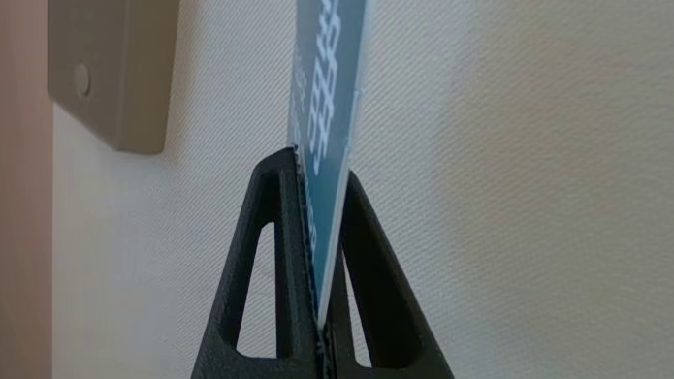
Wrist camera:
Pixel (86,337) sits thirty-six centimetres from the camera.
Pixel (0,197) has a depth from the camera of fifty-one centimetres.
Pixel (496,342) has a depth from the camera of sixteen centimetres.
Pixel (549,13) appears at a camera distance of fourteen centimetres.
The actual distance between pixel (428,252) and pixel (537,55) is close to six centimetres.
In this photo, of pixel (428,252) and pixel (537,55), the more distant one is pixel (428,252).
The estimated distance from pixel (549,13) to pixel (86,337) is thirty-two centimetres.
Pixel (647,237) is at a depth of thirteen centimetres.
